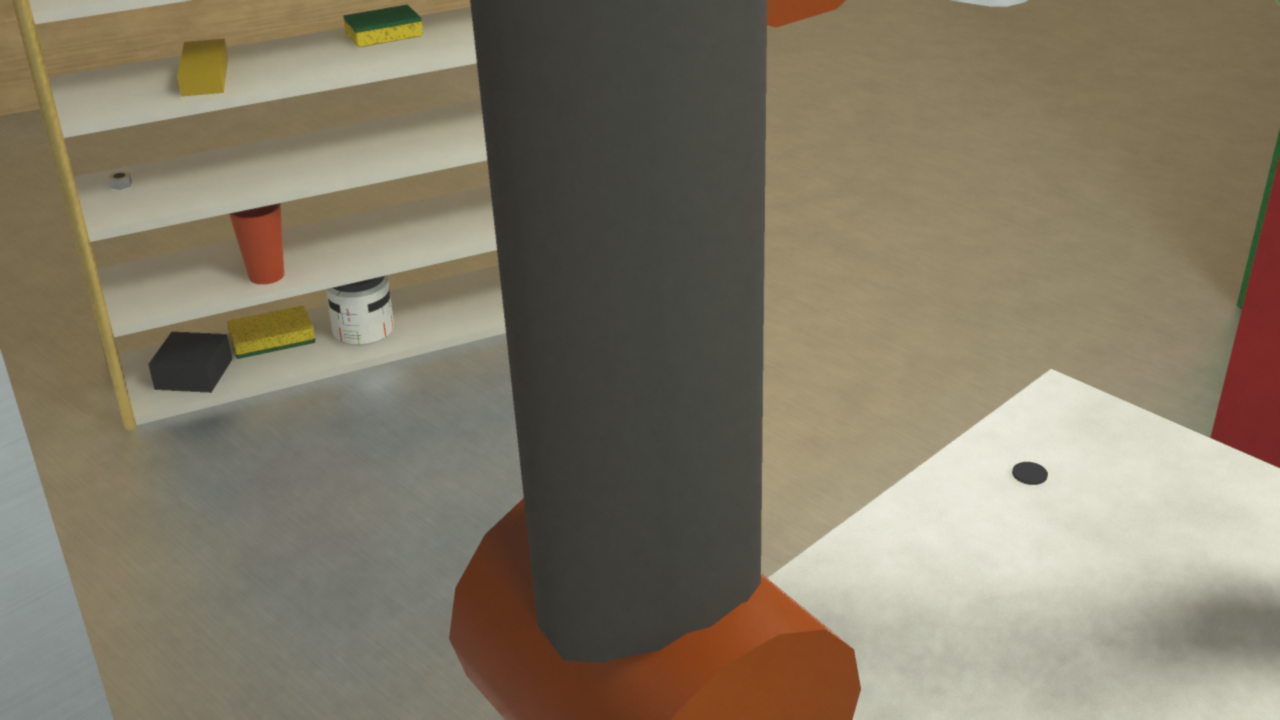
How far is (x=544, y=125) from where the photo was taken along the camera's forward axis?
29.2 cm

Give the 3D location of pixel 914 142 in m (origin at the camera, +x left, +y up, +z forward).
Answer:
(-0.505, 0.400, 2.668)

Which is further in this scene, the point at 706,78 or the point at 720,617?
the point at 720,617

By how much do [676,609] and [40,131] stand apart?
2.718m

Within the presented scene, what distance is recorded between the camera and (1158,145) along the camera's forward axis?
103.97 inches

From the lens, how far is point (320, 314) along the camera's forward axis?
2165 mm

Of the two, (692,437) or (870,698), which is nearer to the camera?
(692,437)

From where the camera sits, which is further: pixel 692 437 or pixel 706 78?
pixel 692 437

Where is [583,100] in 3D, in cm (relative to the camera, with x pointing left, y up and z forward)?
(1.1, 5.1, 28.5)

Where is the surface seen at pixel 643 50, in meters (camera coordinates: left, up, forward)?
(-0.001, 0.059, 0.279)

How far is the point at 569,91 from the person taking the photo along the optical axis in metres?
0.284

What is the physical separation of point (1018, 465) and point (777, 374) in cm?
126.6

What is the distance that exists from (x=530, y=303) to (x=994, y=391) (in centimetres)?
174.8

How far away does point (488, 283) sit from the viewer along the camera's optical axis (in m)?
2.234

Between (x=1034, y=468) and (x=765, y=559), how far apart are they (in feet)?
3.147

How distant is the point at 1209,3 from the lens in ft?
10.691

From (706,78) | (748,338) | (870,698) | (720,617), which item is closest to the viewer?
(706,78)

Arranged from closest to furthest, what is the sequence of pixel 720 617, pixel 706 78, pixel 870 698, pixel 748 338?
pixel 706 78 → pixel 748 338 → pixel 720 617 → pixel 870 698

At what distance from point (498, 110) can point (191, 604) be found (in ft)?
4.855

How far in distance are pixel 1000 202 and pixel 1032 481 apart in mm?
1783

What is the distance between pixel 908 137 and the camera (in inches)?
105.78

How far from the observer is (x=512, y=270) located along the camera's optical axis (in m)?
0.322

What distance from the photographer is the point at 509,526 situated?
0.413m
